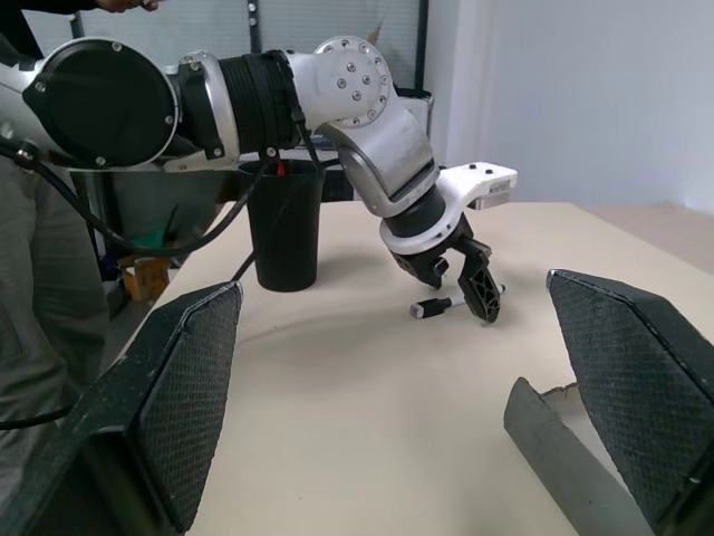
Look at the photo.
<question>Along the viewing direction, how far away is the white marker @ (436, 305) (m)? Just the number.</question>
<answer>0.376</answer>
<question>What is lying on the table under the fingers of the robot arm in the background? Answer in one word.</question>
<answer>Marker</answer>
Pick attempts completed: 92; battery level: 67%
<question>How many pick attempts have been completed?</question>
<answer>92 pick attempts have been completed.</answer>
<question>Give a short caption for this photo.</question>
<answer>Robot arm reaching down to a marker</answer>
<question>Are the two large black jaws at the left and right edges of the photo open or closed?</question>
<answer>Wide open</answer>
